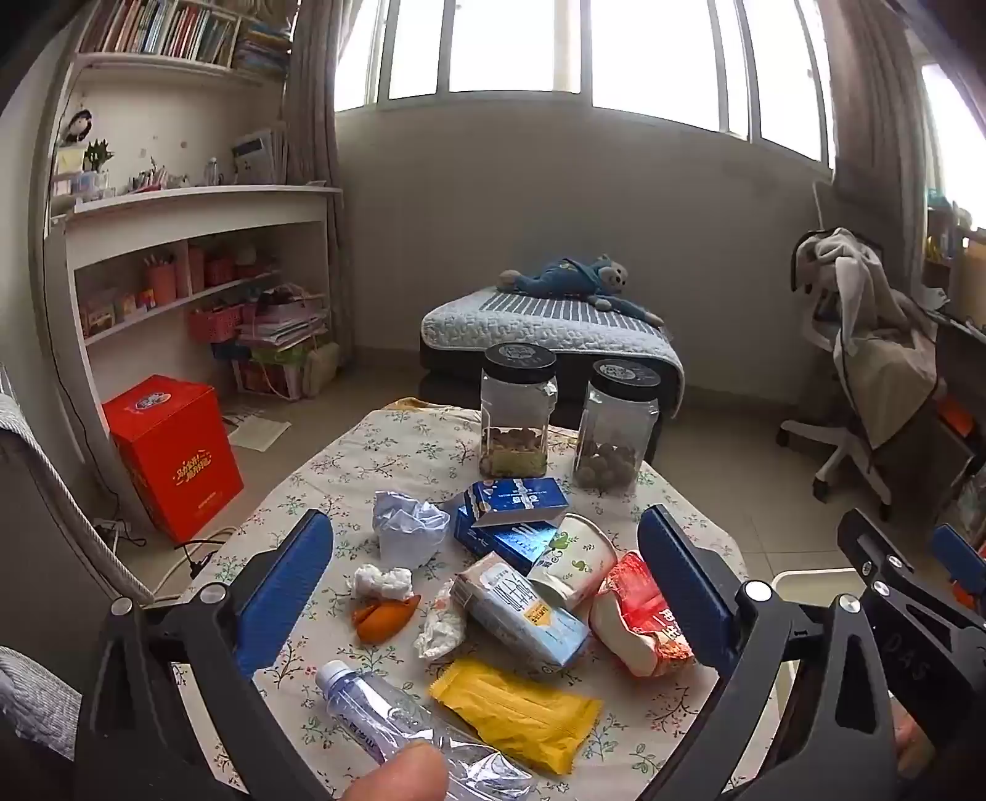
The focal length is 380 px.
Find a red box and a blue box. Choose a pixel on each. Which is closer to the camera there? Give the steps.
Red box: at (166, 424), depth ≈ 56.2 cm
Blue box: at (505, 501), depth ≈ 38.5 cm
Depths: 38.5 < 56.2
Closer to the camera: blue box
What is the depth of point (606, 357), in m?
0.706
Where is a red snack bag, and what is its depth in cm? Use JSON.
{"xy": [631, 618], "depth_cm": 26.5}
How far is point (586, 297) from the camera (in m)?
0.984
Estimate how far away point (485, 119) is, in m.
1.033
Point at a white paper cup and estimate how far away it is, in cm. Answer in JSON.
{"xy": [570, 571], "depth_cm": 31.2}
